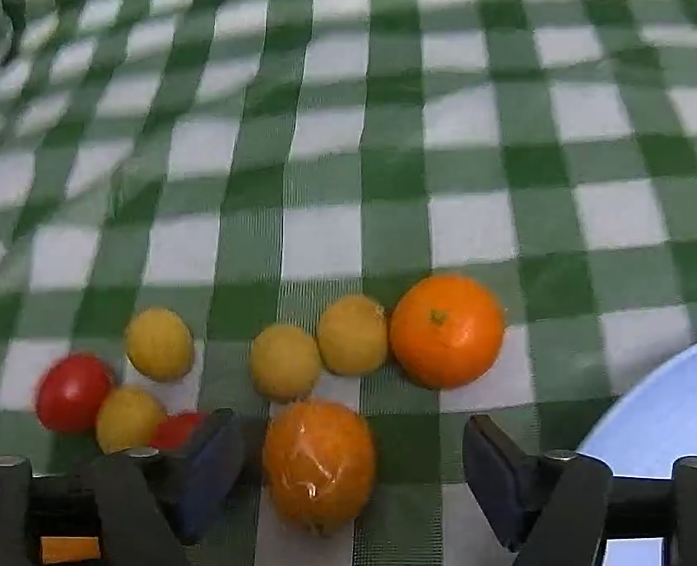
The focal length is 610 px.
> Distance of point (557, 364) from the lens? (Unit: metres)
0.205 metres.
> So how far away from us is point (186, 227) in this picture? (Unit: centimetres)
26.5 centimetres.
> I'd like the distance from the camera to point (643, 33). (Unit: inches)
11.1 inches.
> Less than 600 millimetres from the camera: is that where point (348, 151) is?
Yep.
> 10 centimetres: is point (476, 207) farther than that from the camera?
Yep.
